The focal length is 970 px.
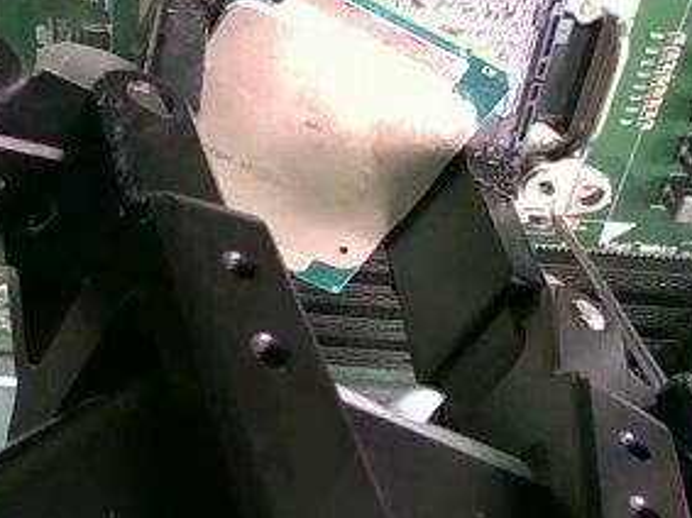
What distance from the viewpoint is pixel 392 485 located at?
0.274ft

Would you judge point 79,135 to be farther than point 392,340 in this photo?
No

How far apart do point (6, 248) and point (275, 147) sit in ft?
0.157

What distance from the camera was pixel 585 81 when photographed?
0.191m

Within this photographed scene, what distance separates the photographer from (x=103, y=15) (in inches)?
6.95

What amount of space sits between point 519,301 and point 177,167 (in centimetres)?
4.9

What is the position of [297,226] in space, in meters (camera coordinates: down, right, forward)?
(-0.005, -0.008, 0.155)

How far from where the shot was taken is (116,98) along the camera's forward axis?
0.366ft

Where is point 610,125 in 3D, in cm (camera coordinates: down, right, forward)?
(-2.7, 5.3, 19.9)

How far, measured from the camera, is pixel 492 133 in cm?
19.6

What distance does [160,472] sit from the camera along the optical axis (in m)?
0.074

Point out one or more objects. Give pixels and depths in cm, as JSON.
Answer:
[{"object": "cpu", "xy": [331, 111], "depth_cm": 14.2}]

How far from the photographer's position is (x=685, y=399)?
116 mm

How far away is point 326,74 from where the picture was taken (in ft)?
0.455

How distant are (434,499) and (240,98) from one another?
0.246ft

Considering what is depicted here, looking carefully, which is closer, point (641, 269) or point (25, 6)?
point (25, 6)

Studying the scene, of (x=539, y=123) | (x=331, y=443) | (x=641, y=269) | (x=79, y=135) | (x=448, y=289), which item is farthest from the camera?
(x=641, y=269)
